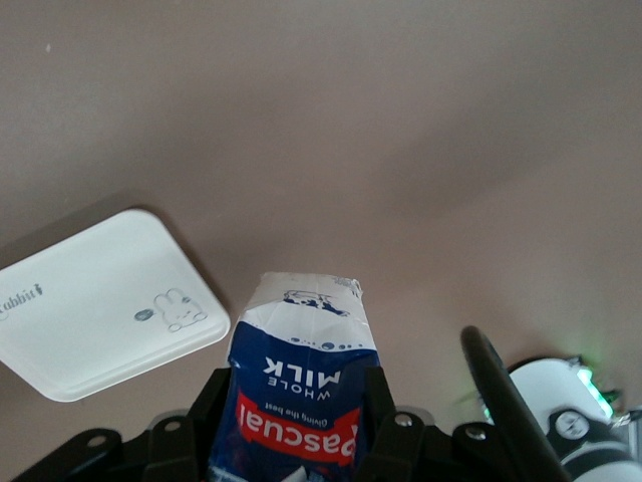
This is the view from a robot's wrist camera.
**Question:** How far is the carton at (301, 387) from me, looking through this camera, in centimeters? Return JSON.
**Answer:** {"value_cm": 13}

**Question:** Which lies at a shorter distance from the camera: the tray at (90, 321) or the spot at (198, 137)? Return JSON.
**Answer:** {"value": "spot at (198, 137)"}

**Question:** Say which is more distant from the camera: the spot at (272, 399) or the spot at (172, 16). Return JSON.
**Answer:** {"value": "spot at (172, 16)"}

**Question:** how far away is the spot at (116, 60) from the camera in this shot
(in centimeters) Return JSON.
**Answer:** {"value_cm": 38}

